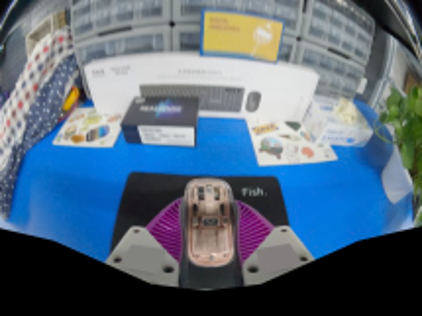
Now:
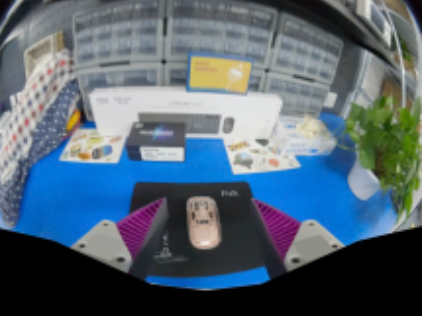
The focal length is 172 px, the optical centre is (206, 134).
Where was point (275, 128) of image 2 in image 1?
[309, 109]
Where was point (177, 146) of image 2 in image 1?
[186, 125]
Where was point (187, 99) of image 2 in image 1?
[201, 66]
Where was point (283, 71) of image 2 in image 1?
[317, 42]
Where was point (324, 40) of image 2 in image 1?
[357, 14]
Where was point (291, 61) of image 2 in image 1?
[326, 31]
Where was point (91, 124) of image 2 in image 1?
[90, 103]
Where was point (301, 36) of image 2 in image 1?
[333, 5]
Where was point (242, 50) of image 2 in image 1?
[268, 10]
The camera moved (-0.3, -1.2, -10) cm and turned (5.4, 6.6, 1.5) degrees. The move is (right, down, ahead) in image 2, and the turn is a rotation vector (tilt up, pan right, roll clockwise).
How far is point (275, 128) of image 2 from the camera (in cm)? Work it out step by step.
Match in image 1: (309, 109)
Lens distortion: too large to triangulate
Depth: about 50.3 cm
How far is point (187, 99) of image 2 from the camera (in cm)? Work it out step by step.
Match in image 1: (201, 66)
Lens distortion: too large to triangulate
Depth: about 42.1 cm
